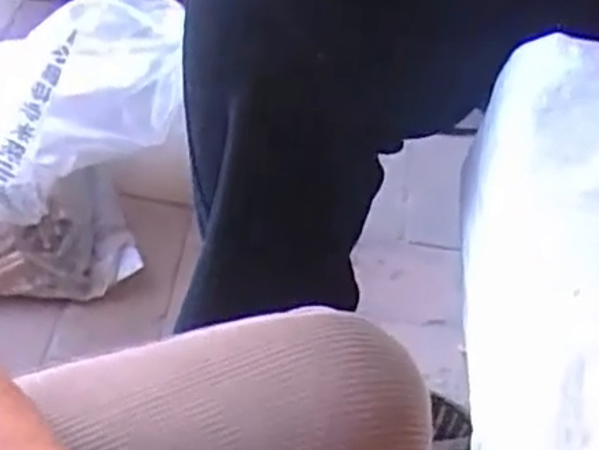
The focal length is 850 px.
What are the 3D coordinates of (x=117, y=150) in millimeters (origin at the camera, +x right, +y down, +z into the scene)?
(-207, -83, 971)

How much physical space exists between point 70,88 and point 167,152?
4.96 inches

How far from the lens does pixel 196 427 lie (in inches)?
14.82

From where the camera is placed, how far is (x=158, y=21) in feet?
2.973

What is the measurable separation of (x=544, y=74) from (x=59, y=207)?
21.52 inches

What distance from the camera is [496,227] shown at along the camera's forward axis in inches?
19.94

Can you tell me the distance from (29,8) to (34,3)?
0.018 meters

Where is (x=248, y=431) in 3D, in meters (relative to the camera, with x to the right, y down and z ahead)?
(-0.023, 0.093, 0.375)

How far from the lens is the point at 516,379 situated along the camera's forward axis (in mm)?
423

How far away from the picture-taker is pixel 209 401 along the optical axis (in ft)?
1.241

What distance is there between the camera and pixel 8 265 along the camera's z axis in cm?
89.3

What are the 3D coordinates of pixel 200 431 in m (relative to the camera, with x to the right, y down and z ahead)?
(-0.045, 0.094, 0.376)

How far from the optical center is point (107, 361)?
1.253 feet

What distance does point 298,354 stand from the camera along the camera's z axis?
1.229 ft

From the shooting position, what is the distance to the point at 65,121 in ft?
3.096
